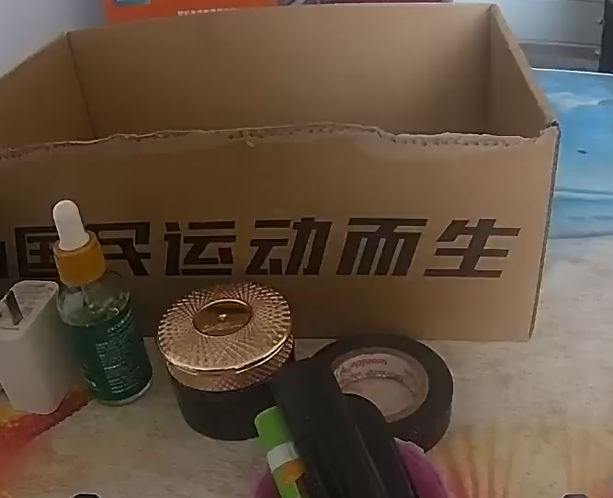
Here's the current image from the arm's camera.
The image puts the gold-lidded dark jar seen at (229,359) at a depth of 26 cm.
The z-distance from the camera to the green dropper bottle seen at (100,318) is 28 cm.
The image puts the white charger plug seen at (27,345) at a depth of 28 cm.
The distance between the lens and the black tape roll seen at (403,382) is 30 cm.
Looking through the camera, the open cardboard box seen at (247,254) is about 30 cm away.
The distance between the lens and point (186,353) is 26 cm.
